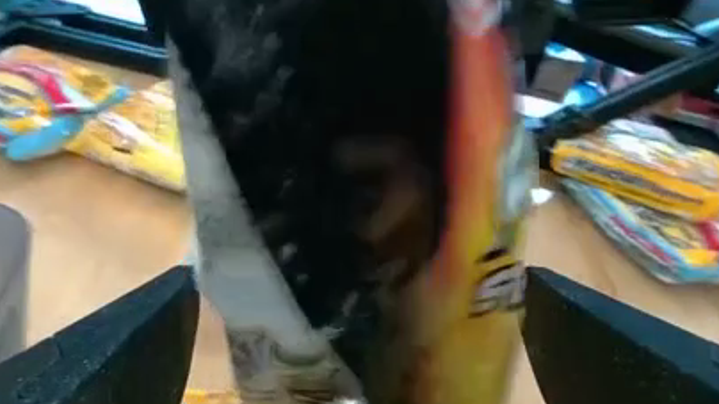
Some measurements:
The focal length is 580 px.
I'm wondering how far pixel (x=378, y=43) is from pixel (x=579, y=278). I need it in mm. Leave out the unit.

409

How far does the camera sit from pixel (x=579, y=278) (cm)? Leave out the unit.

43.6

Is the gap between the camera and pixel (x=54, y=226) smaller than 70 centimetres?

yes

